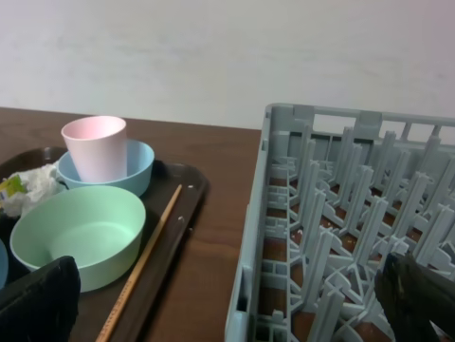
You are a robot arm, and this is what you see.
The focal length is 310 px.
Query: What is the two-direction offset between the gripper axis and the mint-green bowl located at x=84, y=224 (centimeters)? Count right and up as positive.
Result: (-15.5, -12.5)
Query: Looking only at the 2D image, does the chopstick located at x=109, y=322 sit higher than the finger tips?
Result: no
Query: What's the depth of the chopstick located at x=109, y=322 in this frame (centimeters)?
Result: 24.9
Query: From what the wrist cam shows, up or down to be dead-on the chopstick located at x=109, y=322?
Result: down
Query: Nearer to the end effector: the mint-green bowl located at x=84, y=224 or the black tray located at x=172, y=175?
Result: mint-green bowl
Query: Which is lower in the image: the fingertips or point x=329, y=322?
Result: point x=329, y=322
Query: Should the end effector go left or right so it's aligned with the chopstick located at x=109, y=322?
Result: left
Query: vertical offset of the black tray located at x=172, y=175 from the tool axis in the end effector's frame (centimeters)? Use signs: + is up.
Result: -12.3
